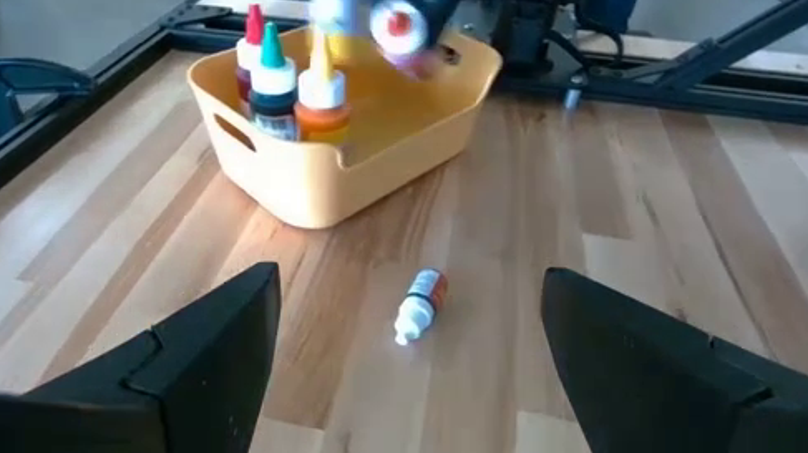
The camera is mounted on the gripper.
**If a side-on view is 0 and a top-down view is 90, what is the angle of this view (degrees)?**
Roughly 41°.

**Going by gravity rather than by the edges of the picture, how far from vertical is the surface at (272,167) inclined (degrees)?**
Roughly 6°.

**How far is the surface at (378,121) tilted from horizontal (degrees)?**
Roughly 8°.

